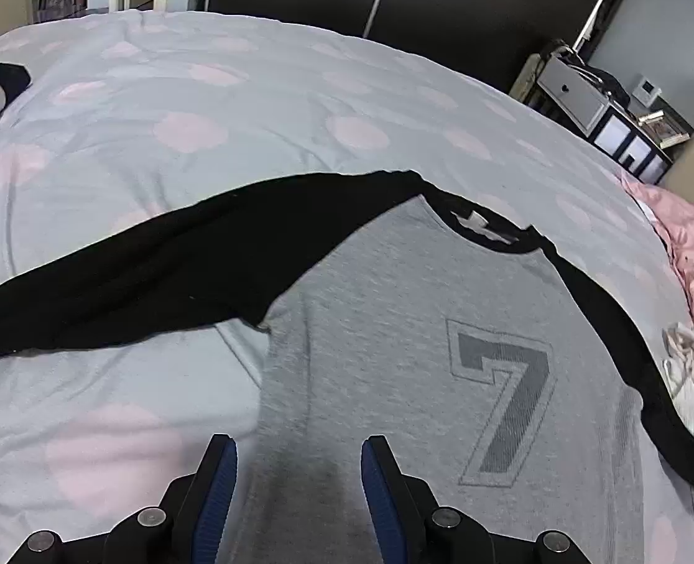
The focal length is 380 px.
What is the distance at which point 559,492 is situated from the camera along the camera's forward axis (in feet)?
0.59

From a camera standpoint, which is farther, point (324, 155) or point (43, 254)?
point (324, 155)

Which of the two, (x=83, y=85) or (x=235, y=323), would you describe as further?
(x=83, y=85)

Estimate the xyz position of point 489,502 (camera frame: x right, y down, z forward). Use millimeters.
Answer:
(81, 114, 172)

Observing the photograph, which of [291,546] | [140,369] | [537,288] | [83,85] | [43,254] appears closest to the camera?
[291,546]

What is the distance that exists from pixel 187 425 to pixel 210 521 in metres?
0.11

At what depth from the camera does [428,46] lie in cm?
146.2

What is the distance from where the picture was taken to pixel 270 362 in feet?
0.66

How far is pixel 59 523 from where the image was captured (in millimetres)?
124

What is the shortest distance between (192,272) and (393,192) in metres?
0.17

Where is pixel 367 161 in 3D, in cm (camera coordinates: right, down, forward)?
(2.0, -10.7, 33.0)

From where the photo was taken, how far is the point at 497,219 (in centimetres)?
30.9

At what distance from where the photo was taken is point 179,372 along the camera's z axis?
18.8cm

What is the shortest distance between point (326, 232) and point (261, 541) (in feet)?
0.61

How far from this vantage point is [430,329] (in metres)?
0.23

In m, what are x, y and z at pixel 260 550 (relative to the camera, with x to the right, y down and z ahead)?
(-0.037, 0.121, 0.140)

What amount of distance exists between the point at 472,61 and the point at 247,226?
1724 millimetres

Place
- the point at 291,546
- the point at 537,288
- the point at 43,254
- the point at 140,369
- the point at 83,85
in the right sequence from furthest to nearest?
the point at 83,85 > the point at 537,288 > the point at 43,254 > the point at 140,369 > the point at 291,546

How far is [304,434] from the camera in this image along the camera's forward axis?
178 mm

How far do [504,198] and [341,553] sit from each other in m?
0.33

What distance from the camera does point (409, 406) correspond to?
19.7 cm

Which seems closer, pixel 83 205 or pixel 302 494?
pixel 302 494

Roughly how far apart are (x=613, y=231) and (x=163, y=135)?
487 mm
